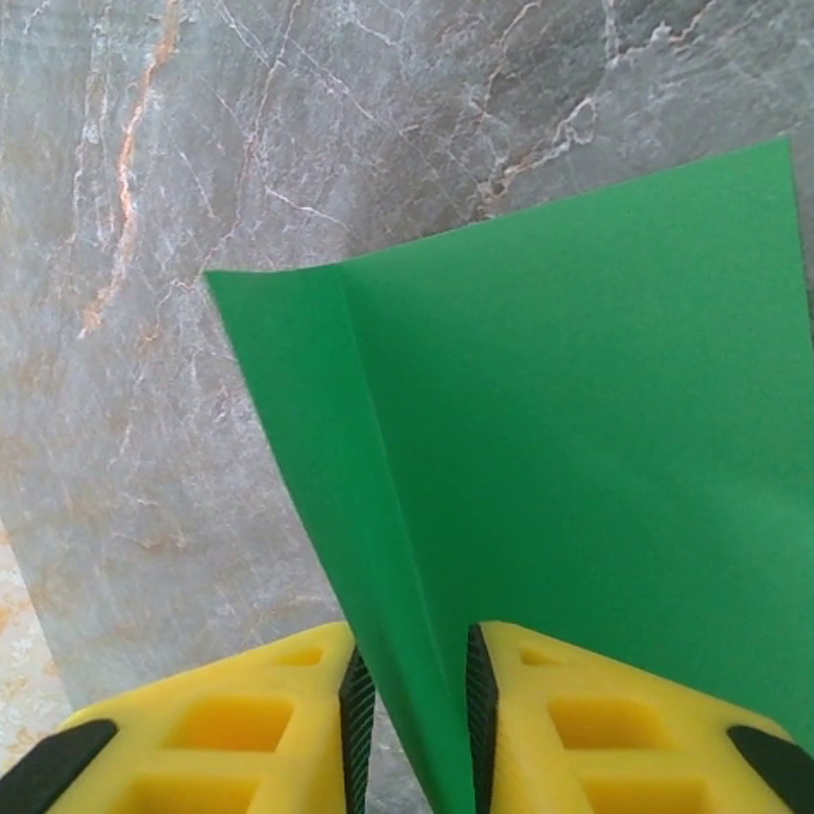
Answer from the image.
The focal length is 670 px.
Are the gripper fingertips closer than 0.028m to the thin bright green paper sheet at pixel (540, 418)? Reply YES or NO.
NO
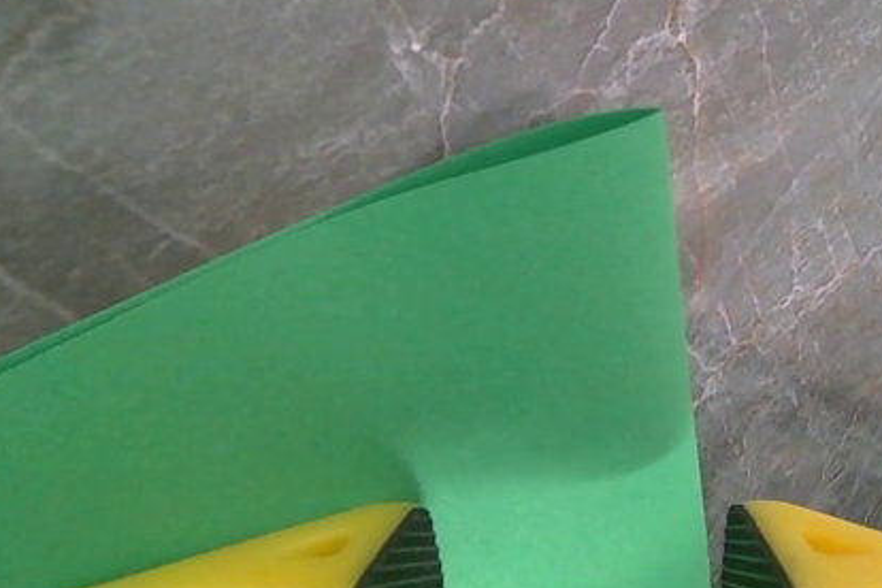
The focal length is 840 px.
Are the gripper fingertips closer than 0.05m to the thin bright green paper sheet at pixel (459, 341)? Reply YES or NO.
YES
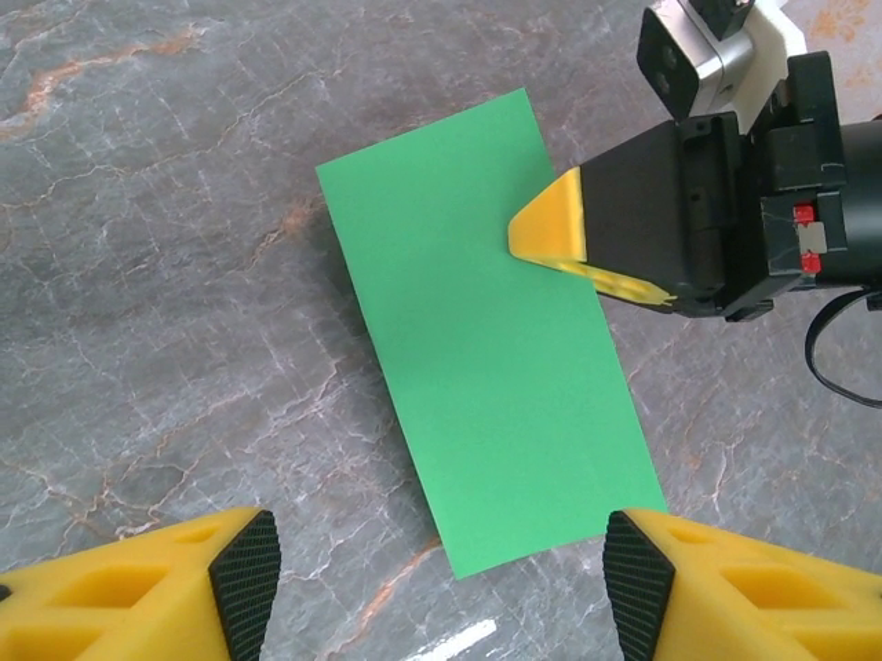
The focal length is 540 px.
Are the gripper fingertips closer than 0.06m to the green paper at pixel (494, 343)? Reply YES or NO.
NO
